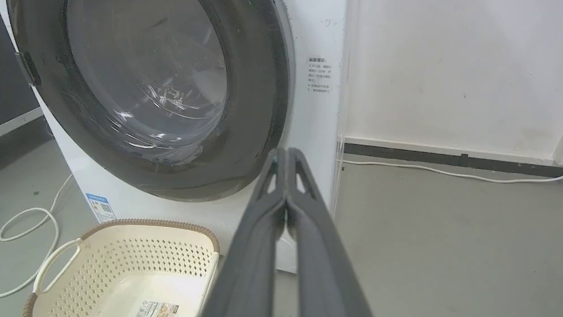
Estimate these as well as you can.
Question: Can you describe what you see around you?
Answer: A white front-loading washing machine with a large dark-rimmed round door stands on a grey floor beside a pale wall. A cream perforated basket with a brown rim sits in front of it, and a white cable or hose runs along the floor on either side. The grey fingers of my gripper reach into the view from the bottom.

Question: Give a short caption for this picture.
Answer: A robot gripper reaches toward a front-loading washer with a cream basket beside it.

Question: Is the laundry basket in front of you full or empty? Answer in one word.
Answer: Empty

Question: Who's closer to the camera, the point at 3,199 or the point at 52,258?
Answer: The point at 52,258.

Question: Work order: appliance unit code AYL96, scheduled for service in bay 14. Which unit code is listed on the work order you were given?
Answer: Unit code AYL96

